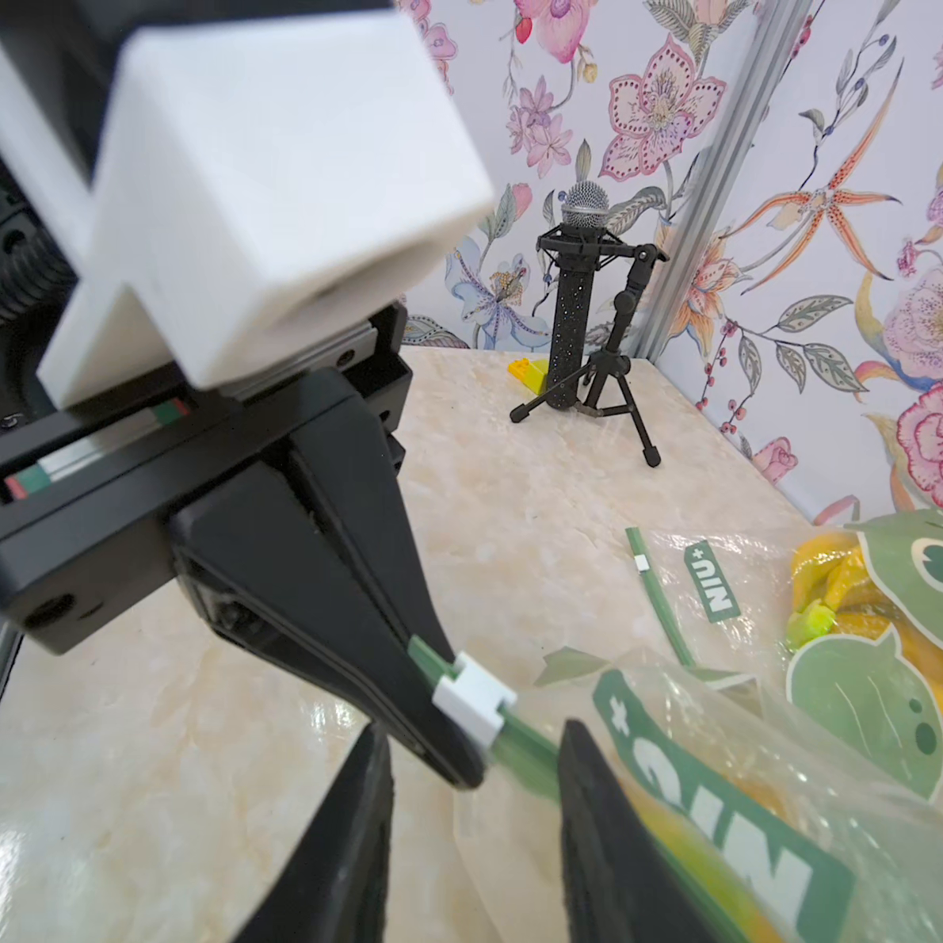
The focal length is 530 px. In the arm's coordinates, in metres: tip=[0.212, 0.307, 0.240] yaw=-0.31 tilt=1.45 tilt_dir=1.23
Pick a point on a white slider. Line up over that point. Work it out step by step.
White slider: pixel (475, 702)
Spot straight below the gripper: (469, 799)
Gap right in the image: about -0.002 m
Gap up in the image: about 0.011 m
Image right, in the arm's axes = (cos(yaw), sin(yaw)) = (cos(-0.31), sin(-0.31)) = (0.952, -0.305)
Image up, in the arm's axes = (-sin(yaw), cos(yaw)) = (0.305, 0.952)
Move = gap right * image right + gap up * image up = -0.002 * (0.952, -0.305) + 0.011 * (0.305, 0.952) = (0.001, 0.011) m
Target = tip + move = (0.212, 0.307) + (0.001, 0.011) = (0.213, 0.318) m
Length of the move = sqrt(0.001^2 + 0.011^2) = 0.011 m
Already lined up (within 0.02 m)? 0.011 < 0.02, so yes
